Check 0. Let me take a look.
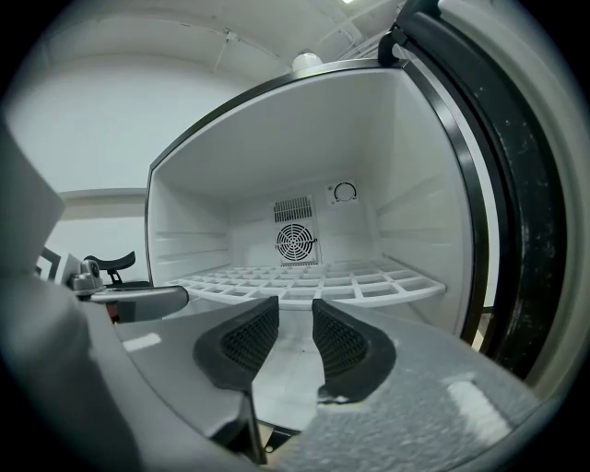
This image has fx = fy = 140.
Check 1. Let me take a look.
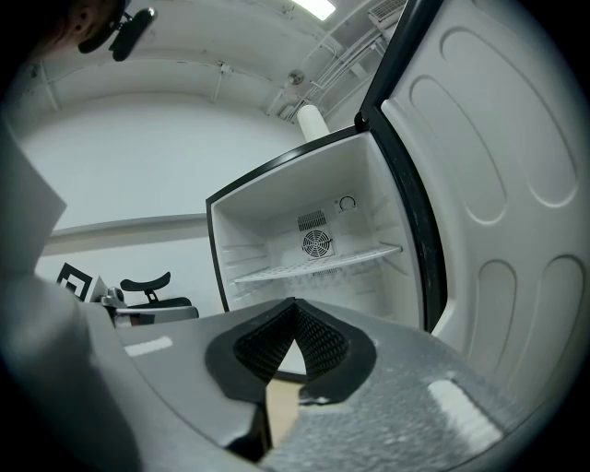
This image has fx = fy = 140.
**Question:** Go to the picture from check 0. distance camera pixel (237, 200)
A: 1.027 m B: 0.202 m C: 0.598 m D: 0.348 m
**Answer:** D

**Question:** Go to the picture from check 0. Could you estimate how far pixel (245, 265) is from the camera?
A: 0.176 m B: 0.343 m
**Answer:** B

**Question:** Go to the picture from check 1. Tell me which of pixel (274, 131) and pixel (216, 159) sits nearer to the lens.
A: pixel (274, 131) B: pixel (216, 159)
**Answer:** B

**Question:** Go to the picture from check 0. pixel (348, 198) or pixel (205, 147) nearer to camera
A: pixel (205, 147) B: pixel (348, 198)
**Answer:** A

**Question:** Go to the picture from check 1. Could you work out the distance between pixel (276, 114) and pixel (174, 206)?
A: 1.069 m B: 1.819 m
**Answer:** B

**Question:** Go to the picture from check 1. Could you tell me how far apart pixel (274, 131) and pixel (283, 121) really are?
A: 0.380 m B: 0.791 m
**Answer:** A

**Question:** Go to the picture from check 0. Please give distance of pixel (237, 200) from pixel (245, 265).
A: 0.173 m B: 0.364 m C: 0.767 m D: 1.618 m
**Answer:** A

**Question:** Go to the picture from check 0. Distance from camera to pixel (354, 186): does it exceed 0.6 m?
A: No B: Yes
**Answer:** A

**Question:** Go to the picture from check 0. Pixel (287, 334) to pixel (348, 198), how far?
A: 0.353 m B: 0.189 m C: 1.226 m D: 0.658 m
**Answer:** A

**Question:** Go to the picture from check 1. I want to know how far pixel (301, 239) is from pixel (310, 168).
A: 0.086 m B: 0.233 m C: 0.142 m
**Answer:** B

